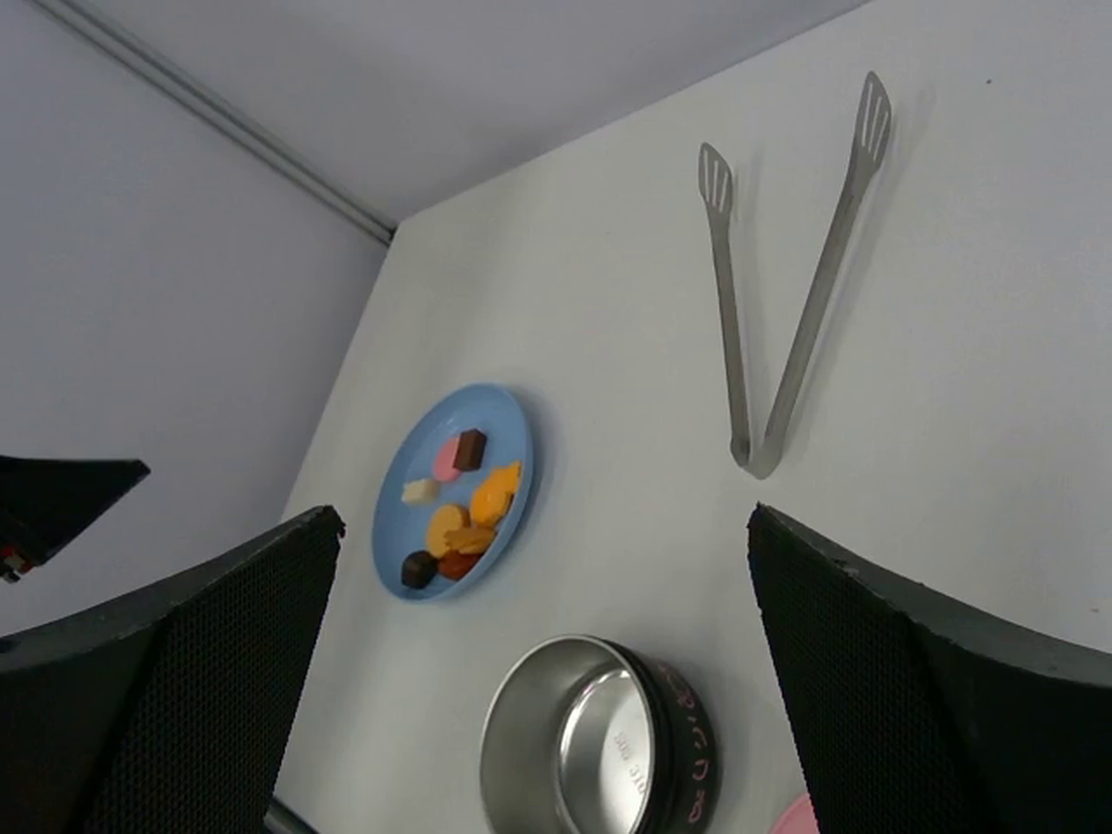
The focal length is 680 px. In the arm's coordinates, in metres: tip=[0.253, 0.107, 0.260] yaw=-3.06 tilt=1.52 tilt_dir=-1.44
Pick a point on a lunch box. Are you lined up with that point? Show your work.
Lunch box: at (681, 749)
Going straight down, the gripper lands at: (913, 711)
Offset right in the picture ~ -0.102 m
Offset up in the picture ~ -0.007 m
Picture right, in the arm's axes = (cos(yaw), sin(yaw)) = (cos(-3.06), sin(-3.06)) = (-0.997, -0.082)
Picture up, in the arm's axes = (-sin(yaw), cos(yaw)) = (0.082, -0.997)
Move = offset right * picture right + offset up * picture up = -0.102 * (-0.997, -0.082) + (-0.007) * (0.082, -0.997) = (0.101, 0.015) m
Goal = tip + move = (0.253, 0.107) + (0.101, 0.015) = (0.354, 0.122) m
Length of the move = sqrt(0.101**2 + 0.015**2) = 0.102 m
Lined up (within 0.02 m)? 0.102 >= 0.02, so no
